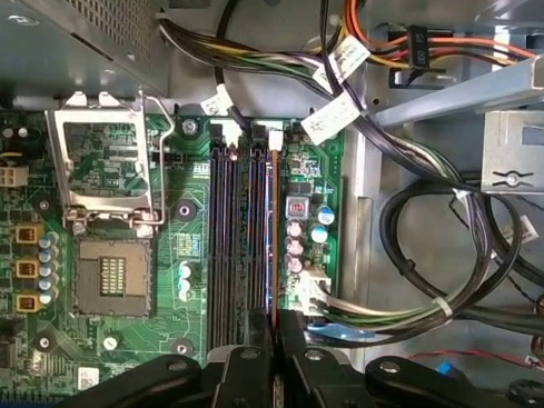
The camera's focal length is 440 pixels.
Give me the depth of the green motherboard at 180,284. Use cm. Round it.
23
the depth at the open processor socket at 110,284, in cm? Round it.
23
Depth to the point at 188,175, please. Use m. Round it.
0.23
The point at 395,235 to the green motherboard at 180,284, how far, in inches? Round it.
5
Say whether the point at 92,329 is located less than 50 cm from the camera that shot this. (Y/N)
Y
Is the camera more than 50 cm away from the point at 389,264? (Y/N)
N
